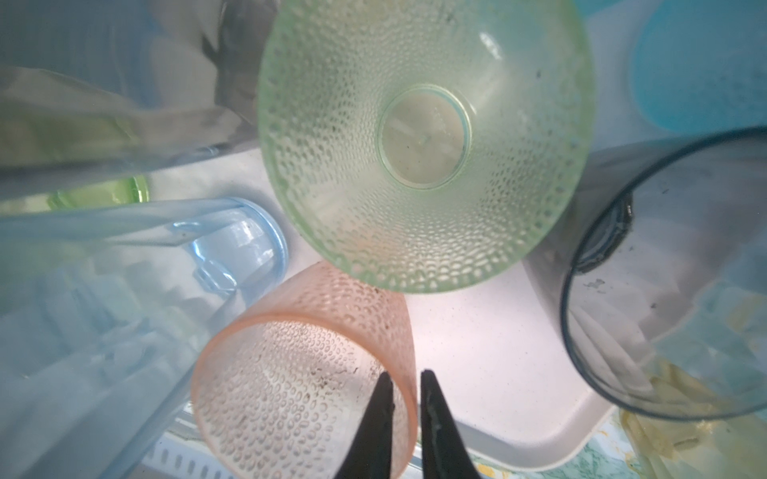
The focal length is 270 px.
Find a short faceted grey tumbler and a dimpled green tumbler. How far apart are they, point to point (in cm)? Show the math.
Short faceted grey tumbler: at (648, 265), depth ≈ 14.6 cm
Dimpled green tumbler: at (427, 103), depth ≈ 13.1 cm
Gap in the image plane ≈ 14.3 cm
Depth gap = 14.6 - 13.1 = 1.5 cm
Straight-line distance = sqrt(gap in the image plane^2 + depth gap^2) = sqrt(14.3^2 + 1.5^2) = 14.4 cm
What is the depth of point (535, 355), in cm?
16.5
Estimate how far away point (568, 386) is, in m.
0.17
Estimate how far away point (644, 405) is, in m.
0.08
